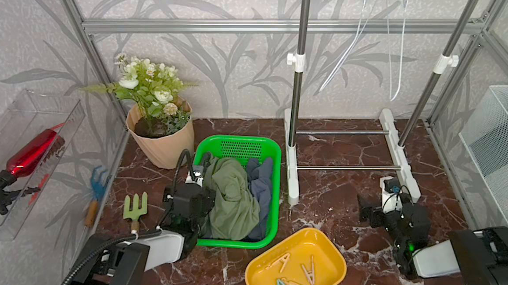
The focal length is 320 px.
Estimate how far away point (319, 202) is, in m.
1.009
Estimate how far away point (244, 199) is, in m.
0.870
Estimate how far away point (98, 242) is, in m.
0.492
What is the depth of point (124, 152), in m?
1.154
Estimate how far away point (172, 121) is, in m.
1.026
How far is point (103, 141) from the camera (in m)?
1.135
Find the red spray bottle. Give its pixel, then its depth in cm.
(36, 153), 67.8 cm
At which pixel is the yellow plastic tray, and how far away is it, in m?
(296, 269), 0.864 m
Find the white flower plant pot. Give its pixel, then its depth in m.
(159, 116), 0.995 m
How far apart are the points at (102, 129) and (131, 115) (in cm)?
19.7
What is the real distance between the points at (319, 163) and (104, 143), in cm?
76.0
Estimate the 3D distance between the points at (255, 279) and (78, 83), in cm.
78.0
